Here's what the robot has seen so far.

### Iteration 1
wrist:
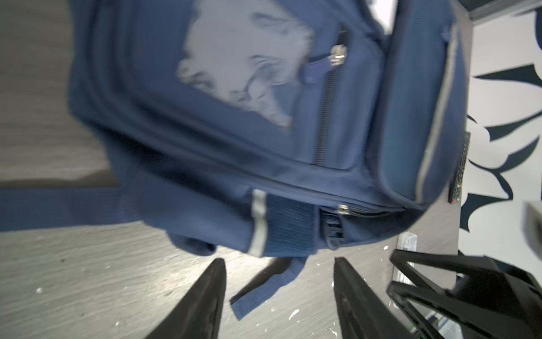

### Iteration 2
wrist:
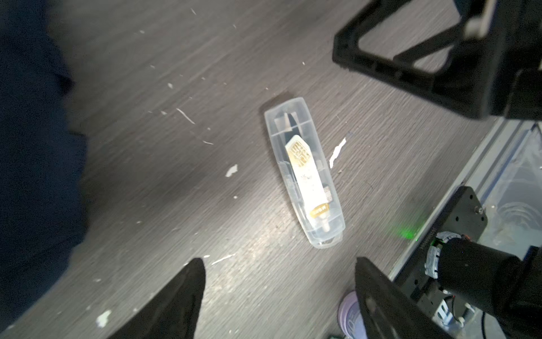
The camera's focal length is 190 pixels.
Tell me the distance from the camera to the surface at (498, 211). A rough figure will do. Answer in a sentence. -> I'd estimate 287 mm.
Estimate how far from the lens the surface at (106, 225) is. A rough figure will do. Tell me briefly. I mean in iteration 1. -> 148 mm, roughly.
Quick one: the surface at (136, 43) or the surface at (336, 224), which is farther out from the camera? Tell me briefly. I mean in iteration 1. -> The surface at (336, 224), by depth.
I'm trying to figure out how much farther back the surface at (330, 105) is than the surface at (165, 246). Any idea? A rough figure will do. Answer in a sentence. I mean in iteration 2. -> It's 52 mm deeper.
